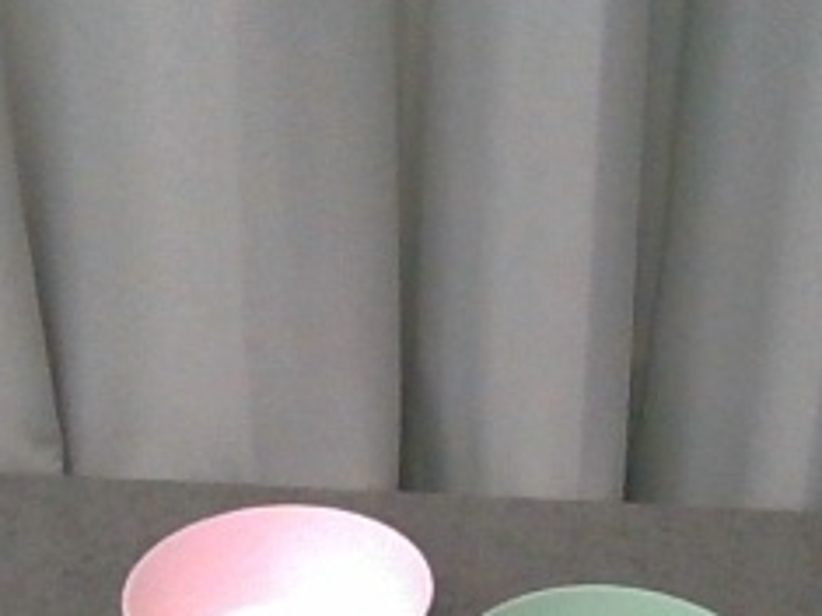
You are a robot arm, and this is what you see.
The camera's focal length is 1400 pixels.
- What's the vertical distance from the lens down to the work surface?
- About 34.9 cm.
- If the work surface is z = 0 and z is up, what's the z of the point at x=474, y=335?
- About 7.7 cm.
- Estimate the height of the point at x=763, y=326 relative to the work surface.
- About 8.3 cm.
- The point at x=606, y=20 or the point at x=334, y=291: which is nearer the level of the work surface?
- The point at x=334, y=291.
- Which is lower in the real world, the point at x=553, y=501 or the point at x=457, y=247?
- The point at x=553, y=501.
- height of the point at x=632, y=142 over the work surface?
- About 17.7 cm.
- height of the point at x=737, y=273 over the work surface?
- About 10.9 cm.
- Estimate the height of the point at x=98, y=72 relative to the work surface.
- About 20.2 cm.
